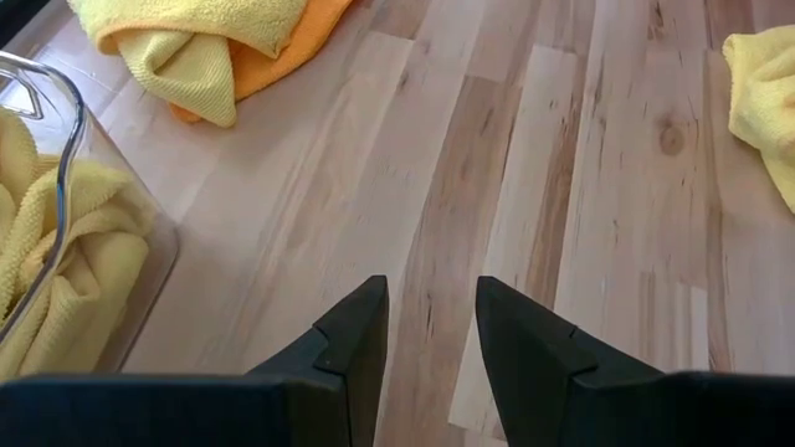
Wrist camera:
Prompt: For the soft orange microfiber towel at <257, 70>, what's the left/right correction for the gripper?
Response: Probably 10.8 cm left.

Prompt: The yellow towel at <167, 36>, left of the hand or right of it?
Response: Should be left.

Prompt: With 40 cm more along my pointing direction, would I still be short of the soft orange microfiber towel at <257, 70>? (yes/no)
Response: No

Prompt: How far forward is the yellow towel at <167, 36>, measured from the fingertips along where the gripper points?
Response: 16.3 cm along the approach axis.

